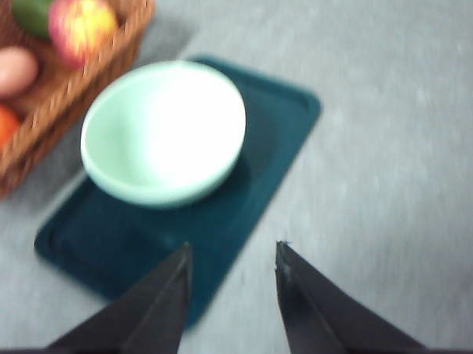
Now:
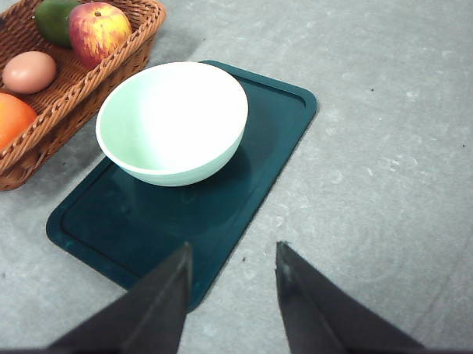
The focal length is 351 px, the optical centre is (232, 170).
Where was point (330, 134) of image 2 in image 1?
[334, 139]
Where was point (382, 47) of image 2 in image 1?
[391, 38]
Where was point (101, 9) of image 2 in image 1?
[83, 2]
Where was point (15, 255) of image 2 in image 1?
[3, 273]
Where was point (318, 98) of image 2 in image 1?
[322, 98]
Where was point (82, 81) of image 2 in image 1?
[65, 87]
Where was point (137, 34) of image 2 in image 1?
[124, 30]
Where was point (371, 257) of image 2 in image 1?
[377, 276]
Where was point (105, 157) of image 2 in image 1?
hidden
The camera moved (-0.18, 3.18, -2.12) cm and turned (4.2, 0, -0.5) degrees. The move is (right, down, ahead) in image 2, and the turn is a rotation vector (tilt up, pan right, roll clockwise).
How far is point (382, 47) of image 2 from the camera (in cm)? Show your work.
In image 1: (391, 38)
Lens distortion: small
Without the rotation = (391, 38) rotated by (-4.2, 0, 0.5) degrees = (388, 68)
Parallax in y = 68 - 47 = 21 px
Pixels from centre = 68 - 170 = -102 px
Depth = (focal length * move down - pixels from centre * move ahead) / parallax = (351 * 3.18 - (-102) * (-2.12)) / 21 = (1116.18 - 216.24) / 21 = 899.94 / 21 = 42.9 cm
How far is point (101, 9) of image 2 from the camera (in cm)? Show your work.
In image 1: (83, 2)
Lens distortion: small
Without the rotation = (83, 2) rotated by (-4.2, 0, 0.5) degrees = (89, 31)
Parallax in y = 31 - 9 = 22 px
Pixels from centre = 31 - 170 = -139 px
Depth = (focal length * move down - pixels from centre * move ahead) / parallax = (351 * 3.18 - (-139) * (-2.12)) / 22 = (1116.18 - 294.68) / 22 = 821.5 / 22 = 37.3 cm
